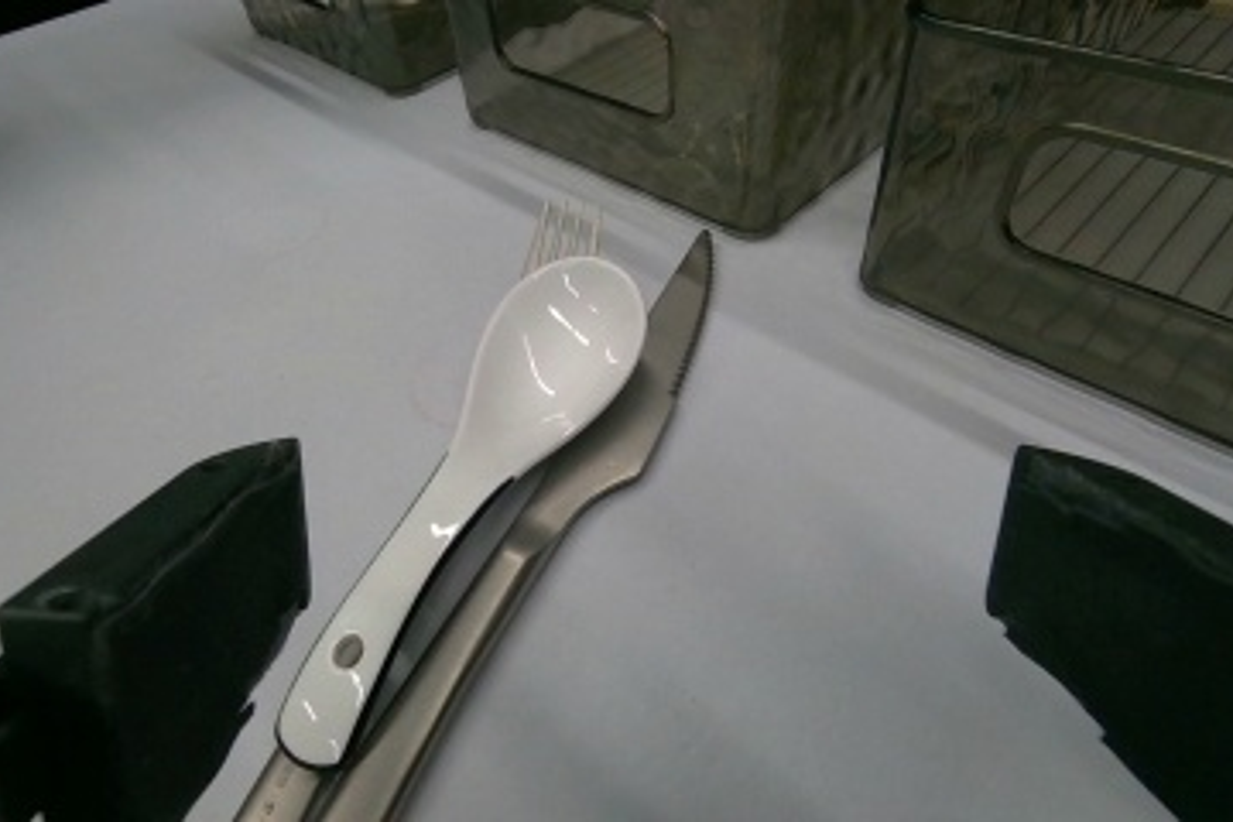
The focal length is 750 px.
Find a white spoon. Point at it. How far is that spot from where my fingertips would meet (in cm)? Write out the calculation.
Where the fingertips would meet: at (629, 454), depth ≈ 11.2 cm
White spoon: at (563, 333), depth ≈ 19.2 cm
Ahead = object depth - fingertip depth = 19.2 - 11.2 = 8.0 cm
Right of the fingertips ≈ -1.1 cm
Down from the fingertips ≈ -2.6 cm
Distance = √(ahead² + right² + down²) = √(8.0² + (-1.1)² + (-2.6)²) = 8.5 cm
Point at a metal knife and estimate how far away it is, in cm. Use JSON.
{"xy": [601, 464], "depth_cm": 18.2}
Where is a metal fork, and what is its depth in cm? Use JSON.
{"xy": [570, 224], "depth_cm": 25.3}
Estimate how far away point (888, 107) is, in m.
0.251
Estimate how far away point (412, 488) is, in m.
0.185
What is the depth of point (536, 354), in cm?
19.1
